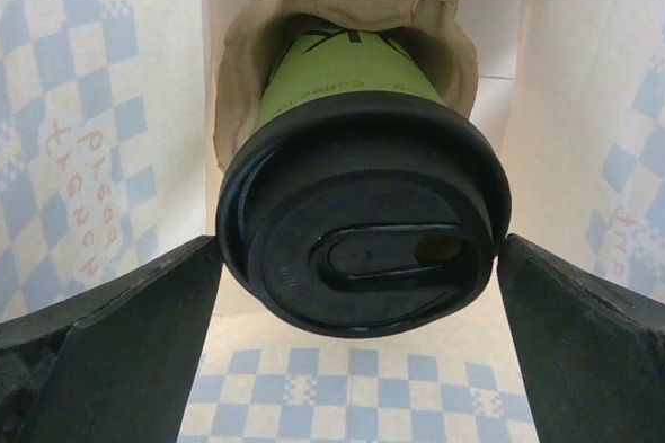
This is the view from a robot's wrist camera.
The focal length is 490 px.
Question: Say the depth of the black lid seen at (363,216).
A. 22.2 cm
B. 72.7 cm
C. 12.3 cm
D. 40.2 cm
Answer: C.

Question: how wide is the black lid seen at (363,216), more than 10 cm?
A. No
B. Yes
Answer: A.

